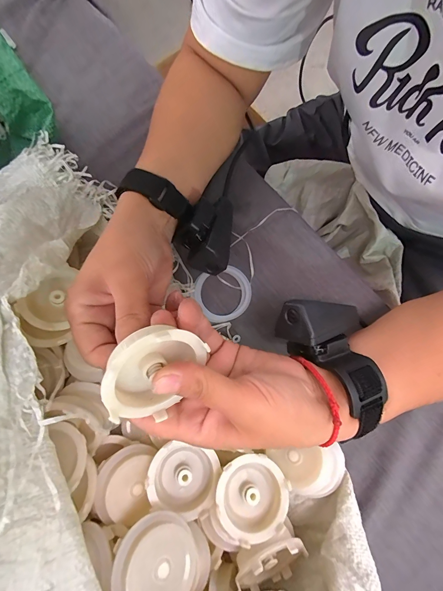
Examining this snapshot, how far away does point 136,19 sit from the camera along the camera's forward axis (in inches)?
49.17

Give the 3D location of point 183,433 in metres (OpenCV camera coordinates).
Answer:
(-0.022, 0.080, 0.164)

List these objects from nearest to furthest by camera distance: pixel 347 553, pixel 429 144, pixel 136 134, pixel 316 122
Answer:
pixel 347 553
pixel 429 144
pixel 136 134
pixel 316 122

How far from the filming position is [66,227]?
0.25m

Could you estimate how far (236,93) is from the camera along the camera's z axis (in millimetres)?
295

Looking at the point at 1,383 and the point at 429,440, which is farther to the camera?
the point at 429,440

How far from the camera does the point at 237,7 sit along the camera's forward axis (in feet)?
0.72

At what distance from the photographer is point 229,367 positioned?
195 millimetres

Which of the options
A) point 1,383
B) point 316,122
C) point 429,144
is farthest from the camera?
point 316,122

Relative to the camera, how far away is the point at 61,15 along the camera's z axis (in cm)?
37.4

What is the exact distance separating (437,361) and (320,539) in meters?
0.18

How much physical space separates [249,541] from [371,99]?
0.37 meters

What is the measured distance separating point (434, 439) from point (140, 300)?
0.29 metres

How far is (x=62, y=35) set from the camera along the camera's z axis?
370 millimetres

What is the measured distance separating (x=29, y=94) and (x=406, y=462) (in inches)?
18.92

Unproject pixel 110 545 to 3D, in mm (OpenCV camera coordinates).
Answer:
(-76, 173, 196)

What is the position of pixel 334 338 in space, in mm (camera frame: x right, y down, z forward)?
(82, 31, 207)

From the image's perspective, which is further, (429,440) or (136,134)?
(136,134)

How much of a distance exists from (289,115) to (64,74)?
0.34m

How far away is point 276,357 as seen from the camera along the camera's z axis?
201 mm

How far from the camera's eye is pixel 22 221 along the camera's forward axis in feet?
0.72

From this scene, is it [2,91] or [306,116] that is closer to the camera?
[2,91]

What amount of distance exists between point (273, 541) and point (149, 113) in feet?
1.48
